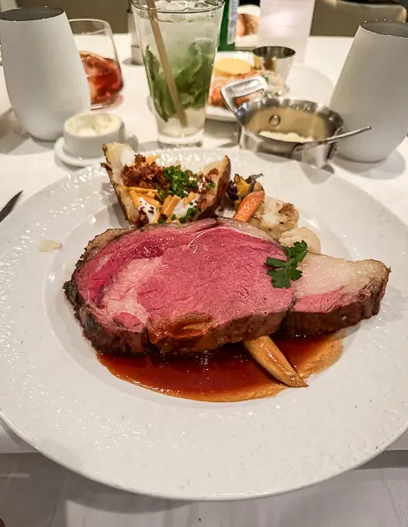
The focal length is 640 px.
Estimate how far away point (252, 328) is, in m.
0.431
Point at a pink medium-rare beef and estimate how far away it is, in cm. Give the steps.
Position in the image: (209, 290)
Endpoints: (64, 287), (383, 290)
Apparent size = √((383 - 64)² + (290 - 287)²) = 319 px
True size ≈ 22.1 cm
Distance from the camera = focal length · true size / apparent size = 640 · 22.1 / 319 = 44.3 cm
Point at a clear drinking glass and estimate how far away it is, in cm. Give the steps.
Position in the image: (98, 60)
Endpoints: (87, 18), (110, 104)
Apparent size = √((110 - 87)² + (104 - 18)²) = 89 px
True size ≈ 9.0 cm
Distance from the camera = focal length · true size / apparent size = 640 · 9.0 / 89 = 64.7 cm
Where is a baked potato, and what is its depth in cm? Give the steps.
Position in the image: (163, 187)
Endpoints: (109, 177), (222, 198)
Apparent size = √((222 - 109)² + (198 - 177)²) = 115 px
True size ≈ 9.0 cm
Distance from the camera = focal length · true size / apparent size = 640 · 9.0 / 115 = 50.1 cm
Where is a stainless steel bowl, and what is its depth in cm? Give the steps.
Position in the image: (282, 122)
Endpoints: (222, 97), (337, 146)
Apparent size = √((337 - 222)² + (146 - 97)²) = 125 px
True size ≈ 11.0 cm
Distance from the camera = focal length · true size / apparent size = 640 · 11.0 / 125 = 56.3 cm
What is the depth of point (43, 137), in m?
0.593
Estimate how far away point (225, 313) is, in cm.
43.2
